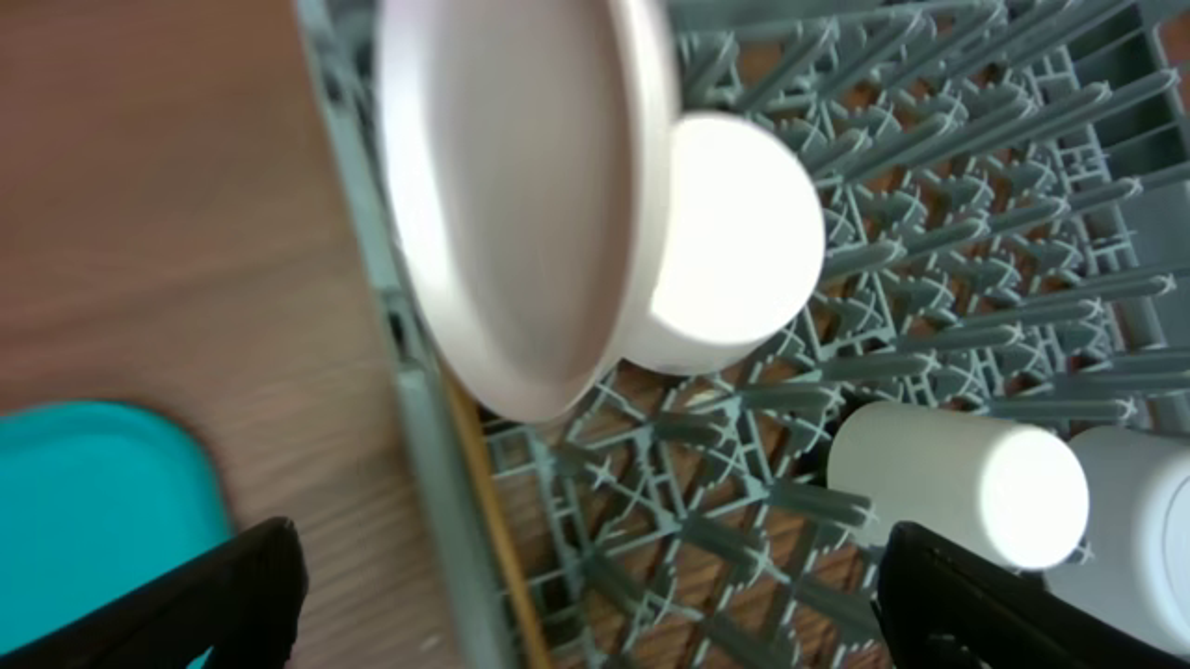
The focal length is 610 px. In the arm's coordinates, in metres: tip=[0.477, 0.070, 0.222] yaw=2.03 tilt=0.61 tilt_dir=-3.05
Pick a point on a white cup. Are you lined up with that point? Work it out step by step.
White cup: at (969, 474)
Going straight down, the gripper lands at: (488, 460)
Error right in the image ≈ 0.185 m
Error up in the image ≈ -0.002 m
Image right, in the arm's axes = (cos(yaw), sin(yaw)) = (cos(2.03), sin(2.03)) = (-0.443, 0.896)
Image up, in the arm's axes = (-sin(yaw), cos(yaw)) = (-0.896, -0.443)
Move = error right × image right + error up × image up = 0.185 × (-0.443, 0.896) + (-0.002) × (-0.896, -0.443) = (-0.080, 0.167) m
Target = tip + move = (0.477, 0.070) + (-0.080, 0.167) = (0.397, 0.237) m
Length of the move = √((-0.080)² + 0.167²) = 0.185 m
Lined up (within 0.02 m)? 0.185 ≥ 0.02, so no
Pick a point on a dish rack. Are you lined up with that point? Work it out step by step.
Dish rack: at (986, 313)
Going straight down, the gripper lands at: (488, 460)
Error right in the image ≈ 0.300 m
Error up in the image ≈ 0.084 m
Image right, in the arm's axes = (cos(yaw), sin(yaw)) = (cos(2.03), sin(2.03)) = (-0.443, 0.896)
Image up, in the arm's axes = (-sin(yaw), cos(yaw)) = (-0.896, -0.443)
Move = error right × image right + error up × image up = 0.300 × (-0.443, 0.896) + 0.084 × (-0.896, -0.443) = (-0.208, 0.232) m
Target = tip + move = (0.477, 0.070) + (-0.208, 0.232) = (0.269, 0.302) m
Length of the move = √((-0.208)² + 0.232²) = 0.312 m
Lined up (within 0.02 m)? 0.312 ≥ 0.02, so no
